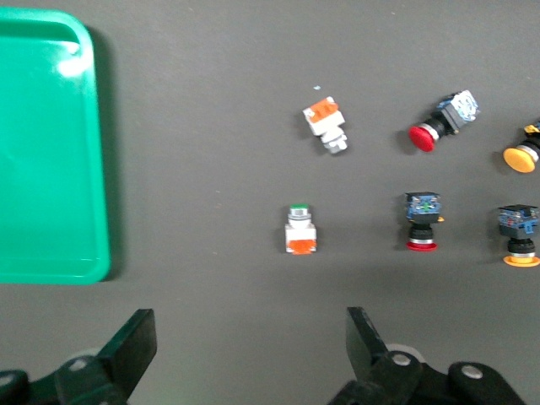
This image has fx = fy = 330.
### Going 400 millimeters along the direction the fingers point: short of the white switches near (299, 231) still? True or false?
false

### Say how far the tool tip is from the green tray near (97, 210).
Something like 327 millimeters.

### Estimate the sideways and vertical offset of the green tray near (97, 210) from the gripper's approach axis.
Move the gripper 210 millimeters left and 35 millimeters up.

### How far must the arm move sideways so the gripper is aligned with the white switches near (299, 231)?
Around 45 millimeters right.

